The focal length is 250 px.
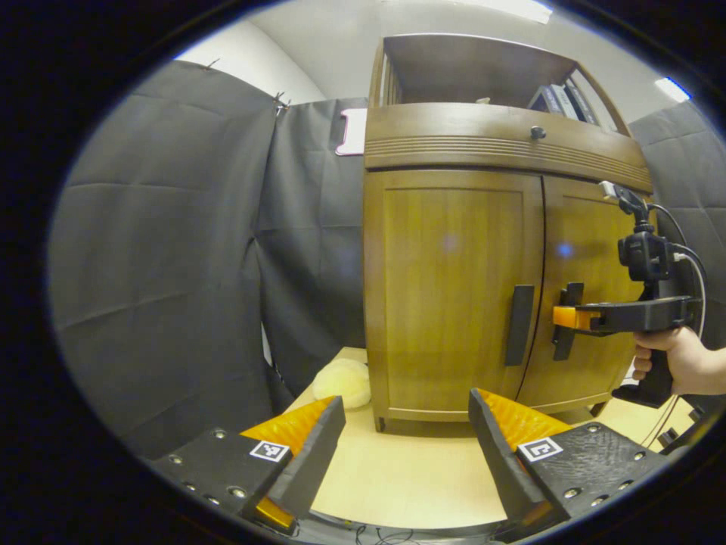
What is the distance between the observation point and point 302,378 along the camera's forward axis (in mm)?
1308

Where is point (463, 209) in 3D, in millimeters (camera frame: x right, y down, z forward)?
(186, -139, 416)

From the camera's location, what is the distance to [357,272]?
3.917 ft

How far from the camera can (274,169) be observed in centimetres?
122.2

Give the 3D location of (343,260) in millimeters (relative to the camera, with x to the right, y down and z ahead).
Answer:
(-98, -70, 1205)

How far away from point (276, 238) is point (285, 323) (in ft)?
1.726

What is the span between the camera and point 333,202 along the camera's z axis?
3.960 ft

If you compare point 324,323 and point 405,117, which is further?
point 324,323

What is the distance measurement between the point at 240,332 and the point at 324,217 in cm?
77.1

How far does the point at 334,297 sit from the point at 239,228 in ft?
2.078

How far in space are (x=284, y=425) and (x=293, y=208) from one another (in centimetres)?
125.5

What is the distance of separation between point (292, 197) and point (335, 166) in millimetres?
303

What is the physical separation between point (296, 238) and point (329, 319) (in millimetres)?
505

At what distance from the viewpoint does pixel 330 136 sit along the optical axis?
3.995 feet

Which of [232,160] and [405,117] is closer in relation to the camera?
[405,117]

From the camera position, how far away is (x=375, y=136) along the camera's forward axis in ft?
1.517

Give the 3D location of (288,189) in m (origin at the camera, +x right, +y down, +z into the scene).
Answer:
(-0.423, -0.508, 1.218)

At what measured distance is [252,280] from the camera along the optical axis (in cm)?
114.0

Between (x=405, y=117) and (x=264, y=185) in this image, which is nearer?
(x=405, y=117)

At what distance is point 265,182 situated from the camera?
1238 millimetres

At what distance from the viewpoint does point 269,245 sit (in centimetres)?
124.9
